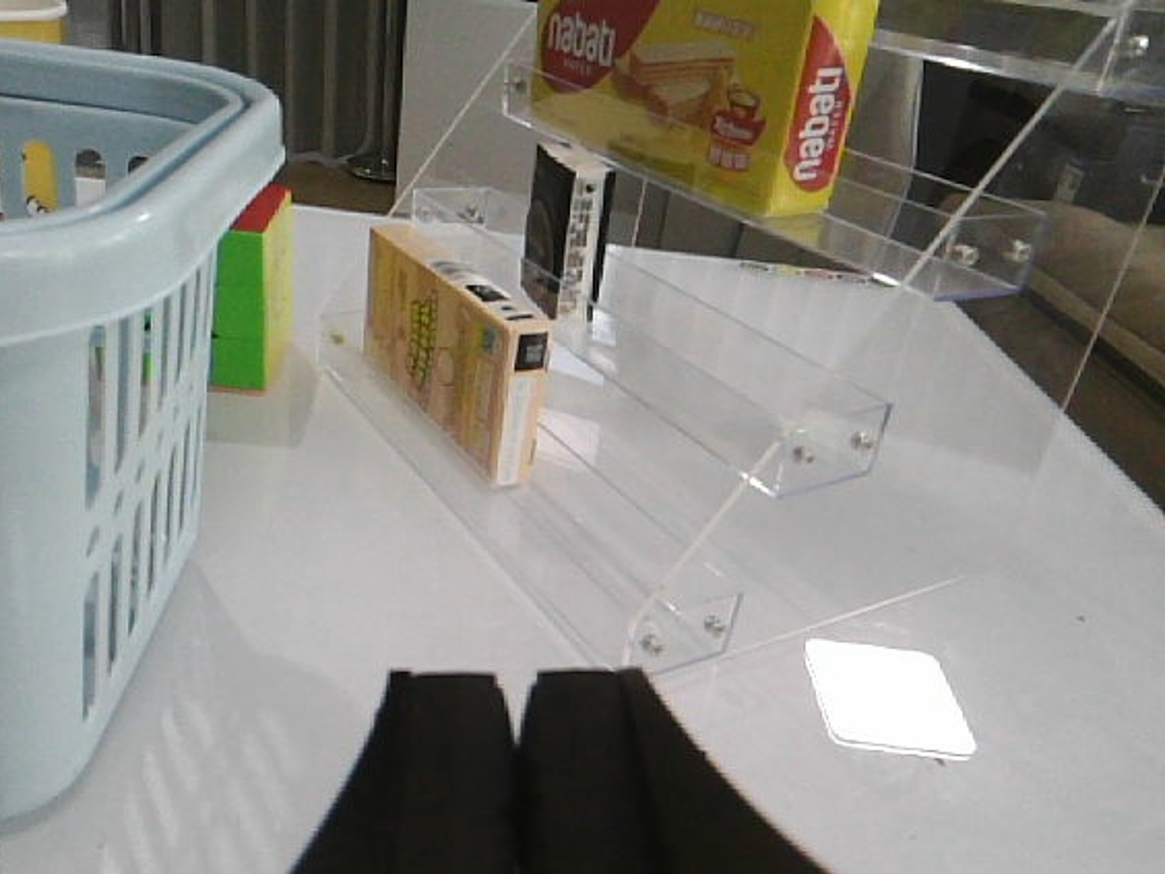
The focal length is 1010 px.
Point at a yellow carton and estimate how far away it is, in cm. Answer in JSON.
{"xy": [721, 94], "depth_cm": 44.2}
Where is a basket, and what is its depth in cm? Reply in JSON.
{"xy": [29, 352], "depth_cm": 20.9}
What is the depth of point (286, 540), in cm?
44.5
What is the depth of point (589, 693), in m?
0.107
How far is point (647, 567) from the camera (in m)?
0.458
